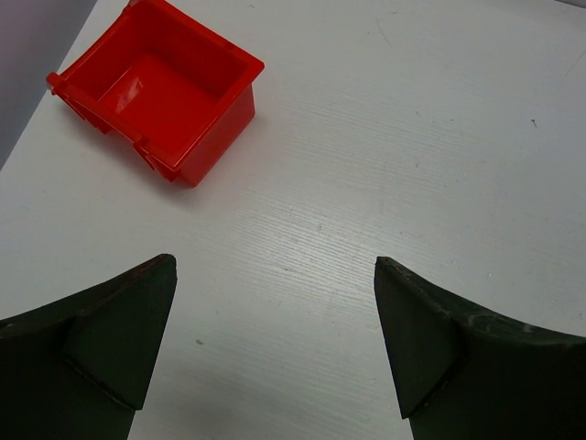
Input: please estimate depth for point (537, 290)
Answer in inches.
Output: Maybe 13.2 in.
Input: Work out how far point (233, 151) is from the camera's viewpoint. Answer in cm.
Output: It's 36.7 cm away.
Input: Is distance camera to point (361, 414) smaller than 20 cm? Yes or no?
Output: no
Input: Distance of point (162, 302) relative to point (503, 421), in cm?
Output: ~11.2 cm
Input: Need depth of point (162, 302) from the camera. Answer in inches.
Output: The depth is 5.3 in.
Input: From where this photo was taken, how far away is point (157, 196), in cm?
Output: Roughly 35.4 cm from the viewpoint.
